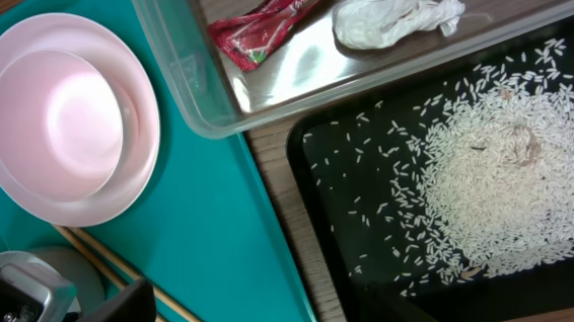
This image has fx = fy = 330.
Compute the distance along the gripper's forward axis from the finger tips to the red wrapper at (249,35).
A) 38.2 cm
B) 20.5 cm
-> B
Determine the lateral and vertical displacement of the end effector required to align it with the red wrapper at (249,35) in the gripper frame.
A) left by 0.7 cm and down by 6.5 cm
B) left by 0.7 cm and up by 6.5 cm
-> B
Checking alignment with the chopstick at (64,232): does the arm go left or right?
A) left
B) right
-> A
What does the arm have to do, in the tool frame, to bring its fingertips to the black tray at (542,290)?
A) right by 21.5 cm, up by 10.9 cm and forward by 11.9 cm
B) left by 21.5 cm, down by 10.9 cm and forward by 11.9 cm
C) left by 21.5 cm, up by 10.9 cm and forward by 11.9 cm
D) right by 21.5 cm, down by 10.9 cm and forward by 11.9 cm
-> D
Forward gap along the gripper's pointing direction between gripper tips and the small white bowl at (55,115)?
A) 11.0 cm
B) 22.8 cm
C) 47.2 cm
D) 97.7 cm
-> B
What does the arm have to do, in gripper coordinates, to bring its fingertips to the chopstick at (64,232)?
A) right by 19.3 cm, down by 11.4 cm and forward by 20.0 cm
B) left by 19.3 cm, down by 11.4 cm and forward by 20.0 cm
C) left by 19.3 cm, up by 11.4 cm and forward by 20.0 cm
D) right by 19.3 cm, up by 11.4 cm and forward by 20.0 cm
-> B
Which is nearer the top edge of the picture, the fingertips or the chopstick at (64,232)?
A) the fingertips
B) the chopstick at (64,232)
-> B
